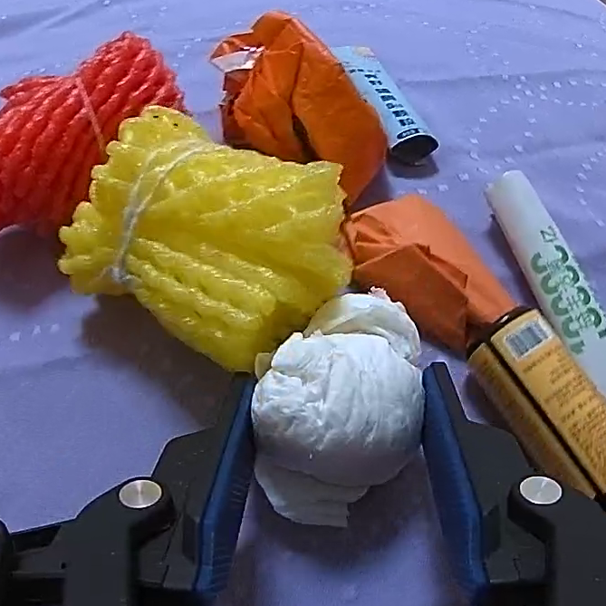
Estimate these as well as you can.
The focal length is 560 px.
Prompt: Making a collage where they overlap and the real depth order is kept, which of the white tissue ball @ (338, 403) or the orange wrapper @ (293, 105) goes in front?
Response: the white tissue ball

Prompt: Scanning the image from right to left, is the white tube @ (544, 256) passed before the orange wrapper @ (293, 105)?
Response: yes

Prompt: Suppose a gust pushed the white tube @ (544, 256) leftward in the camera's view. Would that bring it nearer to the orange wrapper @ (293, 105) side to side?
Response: yes

